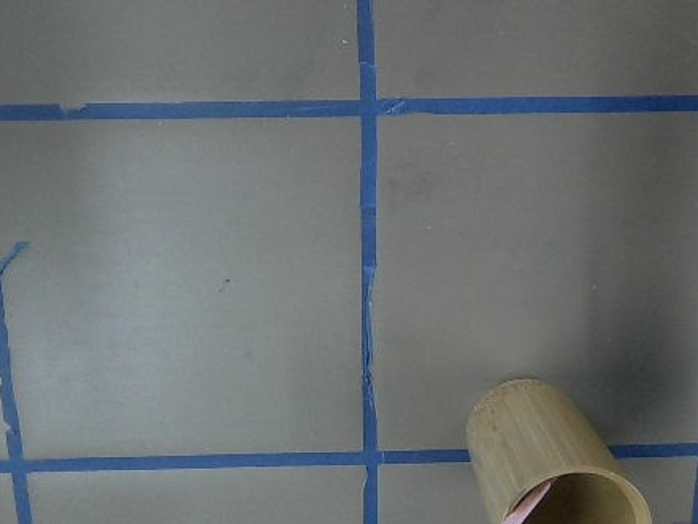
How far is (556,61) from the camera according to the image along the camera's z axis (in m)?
0.454

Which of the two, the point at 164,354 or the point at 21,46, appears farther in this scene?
the point at 164,354

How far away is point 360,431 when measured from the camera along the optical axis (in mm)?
512

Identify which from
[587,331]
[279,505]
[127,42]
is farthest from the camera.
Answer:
[279,505]

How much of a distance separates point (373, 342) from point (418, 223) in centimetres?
8.7

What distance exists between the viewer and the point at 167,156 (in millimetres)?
473

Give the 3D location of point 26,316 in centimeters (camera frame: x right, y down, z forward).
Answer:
(-21.3, 3.6, 49.8)

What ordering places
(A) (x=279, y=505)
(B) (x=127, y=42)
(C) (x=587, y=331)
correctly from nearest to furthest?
(B) (x=127, y=42)
(C) (x=587, y=331)
(A) (x=279, y=505)

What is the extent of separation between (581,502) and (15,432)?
1.254ft

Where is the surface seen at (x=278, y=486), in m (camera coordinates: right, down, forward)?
(-0.050, 0.160, 0.522)

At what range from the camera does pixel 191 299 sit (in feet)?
1.618

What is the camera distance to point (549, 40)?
0.452 metres

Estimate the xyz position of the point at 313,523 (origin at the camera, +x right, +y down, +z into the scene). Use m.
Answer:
(-0.026, 0.188, 0.528)

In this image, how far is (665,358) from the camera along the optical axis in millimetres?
495

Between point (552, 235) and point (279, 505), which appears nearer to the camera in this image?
point (552, 235)

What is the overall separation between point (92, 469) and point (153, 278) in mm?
146

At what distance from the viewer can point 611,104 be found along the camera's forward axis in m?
0.458

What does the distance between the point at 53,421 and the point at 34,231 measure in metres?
0.133

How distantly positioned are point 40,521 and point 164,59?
0.334 m

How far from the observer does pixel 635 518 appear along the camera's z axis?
1.271 feet

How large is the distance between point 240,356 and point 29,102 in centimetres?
20.7

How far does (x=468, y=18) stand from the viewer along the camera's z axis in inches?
17.72
